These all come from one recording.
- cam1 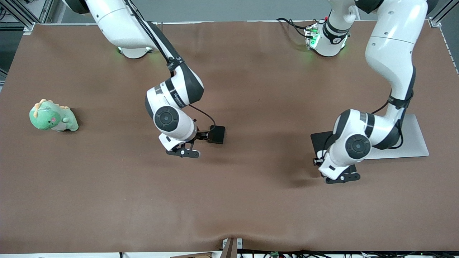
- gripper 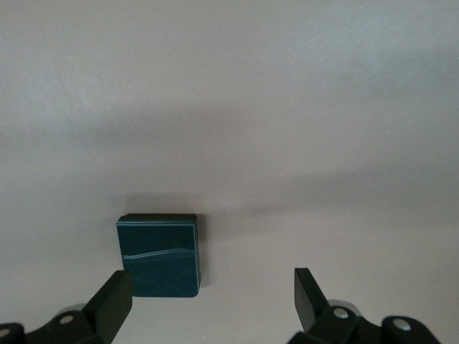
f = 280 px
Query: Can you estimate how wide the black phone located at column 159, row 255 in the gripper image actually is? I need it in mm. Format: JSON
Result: {"result_mm": 70}
